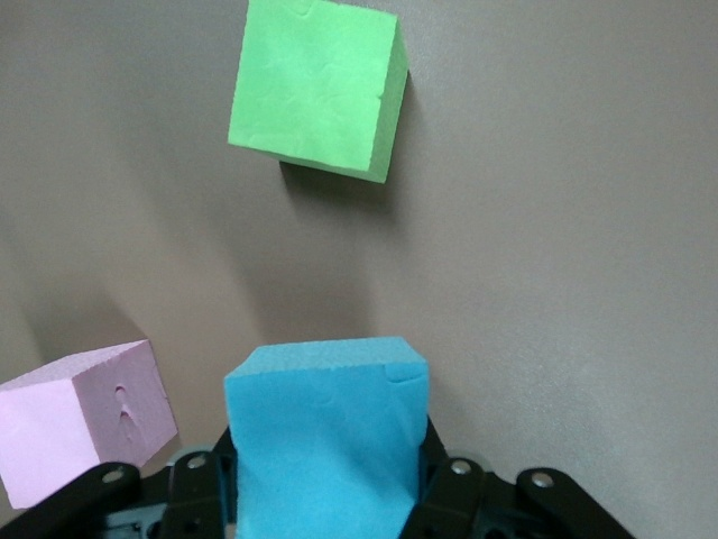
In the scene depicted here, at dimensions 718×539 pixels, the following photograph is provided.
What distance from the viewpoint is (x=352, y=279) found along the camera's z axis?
24.0 cm

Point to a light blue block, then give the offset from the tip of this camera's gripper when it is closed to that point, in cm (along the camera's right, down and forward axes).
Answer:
[324, 438], offset (0.0, -1.6, -4.1)

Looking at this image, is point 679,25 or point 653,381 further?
point 653,381

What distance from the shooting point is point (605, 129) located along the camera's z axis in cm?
21.1

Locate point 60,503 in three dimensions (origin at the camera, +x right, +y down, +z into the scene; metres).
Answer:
(-0.067, 0.051, 0.095)

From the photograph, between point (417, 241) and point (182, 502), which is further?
point (417, 241)

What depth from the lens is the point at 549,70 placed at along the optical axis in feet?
0.691

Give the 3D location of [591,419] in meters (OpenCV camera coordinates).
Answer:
(0.123, 0.078, 0.232)

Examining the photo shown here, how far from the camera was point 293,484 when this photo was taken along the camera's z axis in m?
0.123

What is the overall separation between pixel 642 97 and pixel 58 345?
1.174 ft

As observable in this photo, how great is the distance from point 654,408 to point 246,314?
227 mm

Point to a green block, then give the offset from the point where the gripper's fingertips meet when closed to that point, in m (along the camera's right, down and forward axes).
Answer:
(318, 88), offset (-0.007, -0.135, 0.005)

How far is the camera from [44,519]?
91 millimetres

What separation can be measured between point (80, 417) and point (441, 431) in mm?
186

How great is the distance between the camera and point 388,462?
0.124m

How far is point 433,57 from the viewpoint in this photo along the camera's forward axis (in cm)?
21.7

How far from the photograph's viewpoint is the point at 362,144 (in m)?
0.169

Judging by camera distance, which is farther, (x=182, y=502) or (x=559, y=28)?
(x=559, y=28)

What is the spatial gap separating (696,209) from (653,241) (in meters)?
0.024
